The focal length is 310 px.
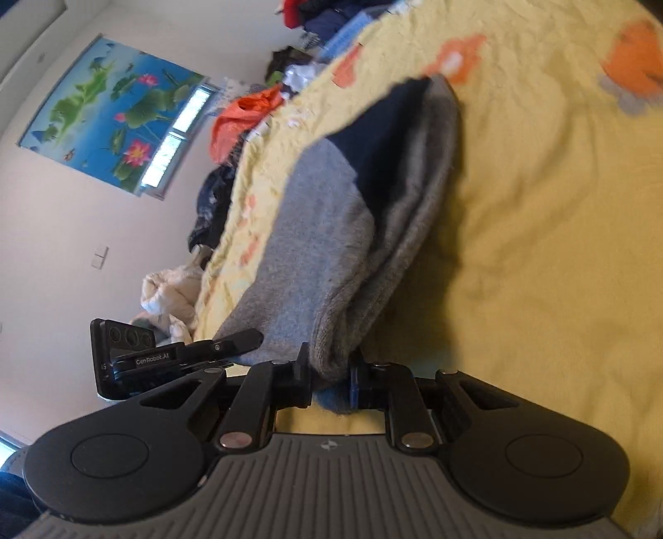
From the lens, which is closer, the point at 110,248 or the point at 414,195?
the point at 414,195

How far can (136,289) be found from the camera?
1897mm

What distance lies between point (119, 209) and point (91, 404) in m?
1.472

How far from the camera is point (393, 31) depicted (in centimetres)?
37.0

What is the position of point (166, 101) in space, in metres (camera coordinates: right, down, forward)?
(-1.319, -1.435, 1.971)

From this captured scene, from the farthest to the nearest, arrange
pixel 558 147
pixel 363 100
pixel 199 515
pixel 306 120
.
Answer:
pixel 306 120 → pixel 363 100 → pixel 558 147 → pixel 199 515

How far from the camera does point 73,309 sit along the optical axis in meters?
1.625

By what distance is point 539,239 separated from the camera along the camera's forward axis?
121 mm

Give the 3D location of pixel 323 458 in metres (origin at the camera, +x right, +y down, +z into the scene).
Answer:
(-0.001, 0.035, 0.052)

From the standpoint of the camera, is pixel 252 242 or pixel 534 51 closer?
pixel 534 51

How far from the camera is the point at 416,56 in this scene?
293mm

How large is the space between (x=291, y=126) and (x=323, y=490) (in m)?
0.659

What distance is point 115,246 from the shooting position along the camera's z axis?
1.816 m

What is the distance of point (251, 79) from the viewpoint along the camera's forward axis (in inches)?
91.96

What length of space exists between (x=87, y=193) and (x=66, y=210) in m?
0.203

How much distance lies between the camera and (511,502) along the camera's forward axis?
35mm

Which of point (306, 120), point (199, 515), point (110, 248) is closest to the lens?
point (199, 515)

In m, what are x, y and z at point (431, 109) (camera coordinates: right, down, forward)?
(0.064, -0.102, 0.161)

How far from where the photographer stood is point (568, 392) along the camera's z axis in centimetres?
8.8

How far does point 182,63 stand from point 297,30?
3.413 feet

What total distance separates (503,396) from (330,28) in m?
1.705

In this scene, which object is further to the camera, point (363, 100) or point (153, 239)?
point (153, 239)

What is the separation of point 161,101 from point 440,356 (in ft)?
8.942
